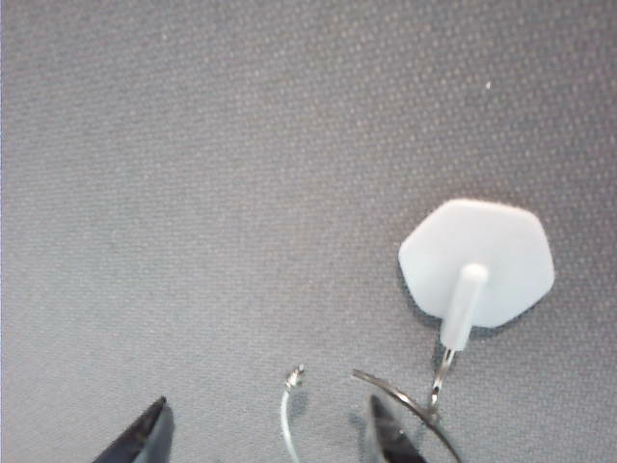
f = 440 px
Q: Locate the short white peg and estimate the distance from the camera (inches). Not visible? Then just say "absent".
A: (x=463, y=307), 3.7in
